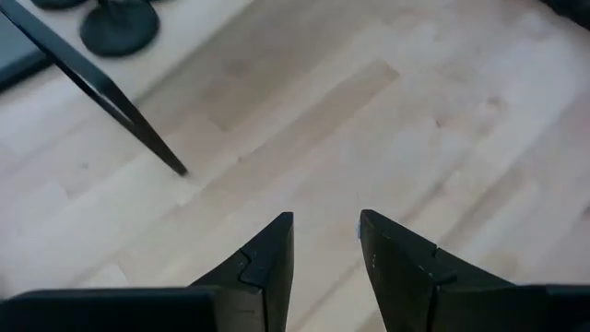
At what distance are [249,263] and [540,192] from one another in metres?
0.432

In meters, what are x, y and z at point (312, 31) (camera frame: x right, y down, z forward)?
(0.022, -0.210, 0.456)

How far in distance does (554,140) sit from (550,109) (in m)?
0.048

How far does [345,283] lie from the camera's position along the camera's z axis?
1.088ft

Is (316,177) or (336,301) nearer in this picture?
(336,301)

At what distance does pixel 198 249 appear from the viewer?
0.346m

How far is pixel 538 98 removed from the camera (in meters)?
0.412

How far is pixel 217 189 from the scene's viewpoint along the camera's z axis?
371 mm

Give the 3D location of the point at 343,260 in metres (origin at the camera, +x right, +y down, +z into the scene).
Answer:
(0.052, 0.104, 0.340)

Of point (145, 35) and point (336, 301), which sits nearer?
point (145, 35)

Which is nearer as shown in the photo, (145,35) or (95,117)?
(145,35)

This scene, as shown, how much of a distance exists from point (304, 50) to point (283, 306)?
16.63 inches

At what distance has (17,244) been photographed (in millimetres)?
349

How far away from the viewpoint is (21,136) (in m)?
0.398

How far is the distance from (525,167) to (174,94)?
0.478 m

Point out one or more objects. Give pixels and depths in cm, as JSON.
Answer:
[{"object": "black shelf leg", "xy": [101, 88], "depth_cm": 22.0}]

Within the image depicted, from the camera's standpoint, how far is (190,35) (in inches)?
10.55

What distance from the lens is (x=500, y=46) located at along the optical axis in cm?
44.3
